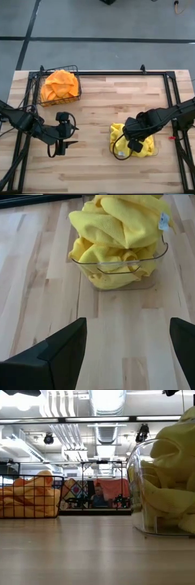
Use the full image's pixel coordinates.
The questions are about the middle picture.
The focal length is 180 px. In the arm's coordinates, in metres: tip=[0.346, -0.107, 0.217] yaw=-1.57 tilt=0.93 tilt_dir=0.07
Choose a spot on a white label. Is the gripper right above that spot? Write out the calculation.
White label: at (164, 220)
Going straight down, the gripper lands at: (132, 377)
Error right in the image ≈ 0.066 m
Error up in the image ≈ 0.208 m
Image right, in the arm's axes = (cos(yaw), sin(yaw)) = (cos(-1.57), sin(-1.57)) = (0.001, -1.000)
Image up, in the arm's axes = (-sin(yaw), cos(yaw)) = (1.000, 0.001)
Move = error right * image right + error up * image up = 0.066 * (0.001, -1.000) + 0.208 * (1.000, 0.001) = (0.208, -0.066) m
Goal = tip + move = (0.346, -0.107) + (0.208, -0.066) = (0.554, -0.173) m
Length of the move = sqrt(0.208^2 + (-0.066)^2) = 0.218 m
Lined up (within 0.02 m)? 0.218 >= 0.02, so no
